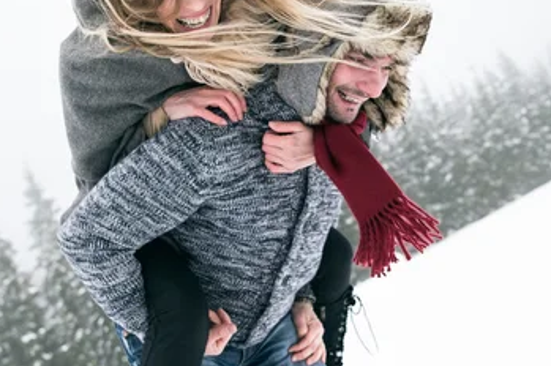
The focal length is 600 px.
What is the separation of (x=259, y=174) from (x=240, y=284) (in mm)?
367

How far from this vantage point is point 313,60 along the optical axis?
5.41 ft

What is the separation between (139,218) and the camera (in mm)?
1655

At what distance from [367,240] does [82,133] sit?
3.05ft

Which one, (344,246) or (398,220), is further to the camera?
(344,246)

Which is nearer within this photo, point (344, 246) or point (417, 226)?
point (417, 226)

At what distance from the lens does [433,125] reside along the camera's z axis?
30.0 m

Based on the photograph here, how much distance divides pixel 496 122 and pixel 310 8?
3088 cm

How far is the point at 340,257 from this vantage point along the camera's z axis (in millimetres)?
2379

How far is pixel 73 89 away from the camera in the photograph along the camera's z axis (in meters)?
1.83

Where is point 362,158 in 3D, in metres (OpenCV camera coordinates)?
(0.25, -0.07, 1.74)

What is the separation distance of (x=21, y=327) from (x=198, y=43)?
19.4m

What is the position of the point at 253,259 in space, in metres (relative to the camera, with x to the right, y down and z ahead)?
(-0.07, 0.24, 1.87)

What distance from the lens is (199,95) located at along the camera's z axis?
1.70 metres

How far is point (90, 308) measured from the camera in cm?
1943

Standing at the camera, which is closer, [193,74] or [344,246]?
[193,74]

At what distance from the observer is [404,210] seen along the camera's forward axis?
1.81 metres

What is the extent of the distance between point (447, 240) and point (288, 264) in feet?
33.2

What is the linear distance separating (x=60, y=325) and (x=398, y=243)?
64.1 ft

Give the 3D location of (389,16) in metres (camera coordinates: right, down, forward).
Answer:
(0.31, -0.45, 1.67)

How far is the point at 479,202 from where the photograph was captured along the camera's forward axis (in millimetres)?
27151
